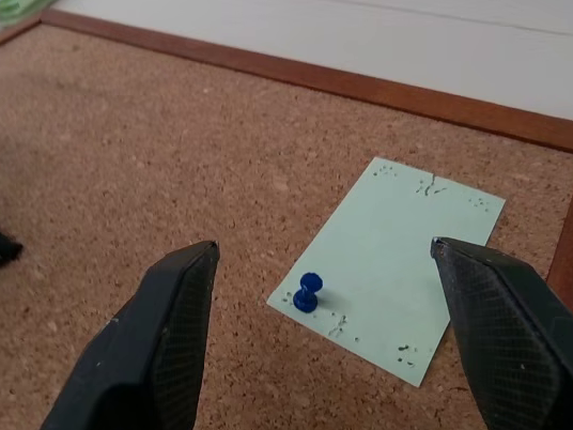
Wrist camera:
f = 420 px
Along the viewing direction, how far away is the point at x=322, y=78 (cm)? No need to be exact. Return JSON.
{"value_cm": 21}
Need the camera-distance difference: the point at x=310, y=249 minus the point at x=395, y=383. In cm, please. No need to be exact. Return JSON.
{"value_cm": 3}
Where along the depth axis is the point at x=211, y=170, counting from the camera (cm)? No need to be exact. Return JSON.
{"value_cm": 18}
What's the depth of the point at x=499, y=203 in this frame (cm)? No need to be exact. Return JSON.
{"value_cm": 15}
